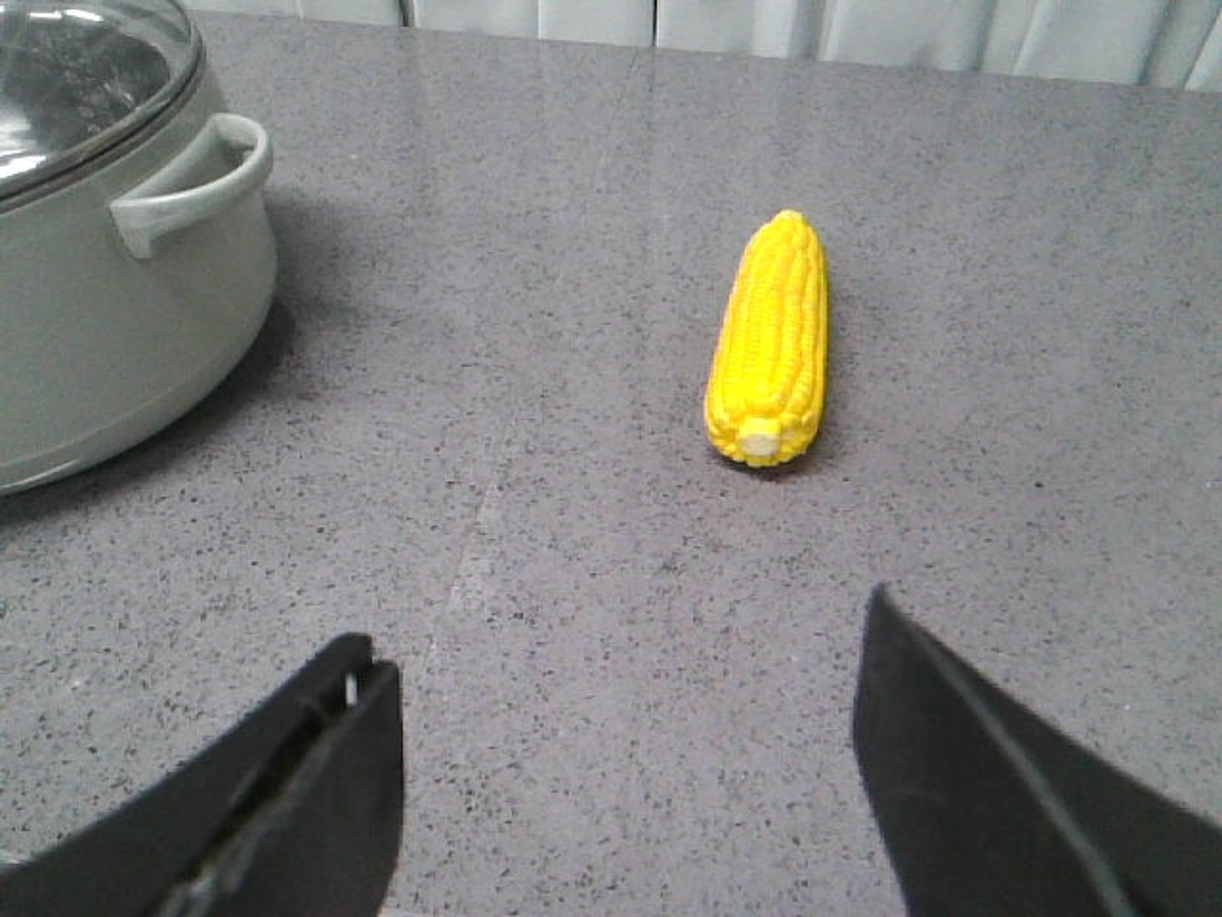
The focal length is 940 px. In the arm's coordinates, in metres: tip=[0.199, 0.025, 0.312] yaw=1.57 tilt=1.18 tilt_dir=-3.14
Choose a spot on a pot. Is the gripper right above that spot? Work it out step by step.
Pot: pixel (138, 247)
Spot straight below the gripper: below the picture
Offset right in the picture ≈ -0.179 m
Offset up in the picture ≈ 0.244 m
Picture right, in the arm's axes = (cos(yaw), sin(yaw)) = (cos(1.57), sin(1.57)) = (0.001, 1.000)
Picture up, in the arm's axes = (-sin(yaw), cos(yaw)) = (-1.000, 0.001)
Move = offset right × picture right + offset up × picture up = -0.179 × (0.001, 1.000) + 0.244 × (-1.000, 0.001) = (-0.244, -0.179) m
Target = tip + move = (0.199, 0.025) + (-0.244, -0.179) = (-0.045, -0.154) m
Distance to move = √((-0.244)² + (-0.179)²) = 0.303 m
Lined up (within 0.02 m)? 0.303 ≥ 0.02, so no
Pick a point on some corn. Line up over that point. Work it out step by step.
Corn: pixel (770, 362)
Spot straight below the gripper: below the picture
Offset right in the picture ≈ 0.063 m
Offset up in the picture ≈ 0.249 m
Picture right, in the arm's axes = (cos(yaw), sin(yaw)) = (cos(1.57), sin(1.57)) = (0.001, 1.000)
Picture up, in the arm's axes = (-sin(yaw), cos(yaw)) = (-1.000, 0.001)
Move = offset right × picture right + offset up × picture up = 0.063 × (0.001, 1.000) + 0.249 × (-1.000, 0.001) = (-0.249, 0.063) m
Target = tip + move = (0.199, 0.025) + (-0.249, 0.063) = (-0.050, 0.088) m
Distance to move = √((-0.249)² + 0.063²) = 0.257 m
Already lined up (within 0.02 m)? 0.257 ≥ 0.02, so no
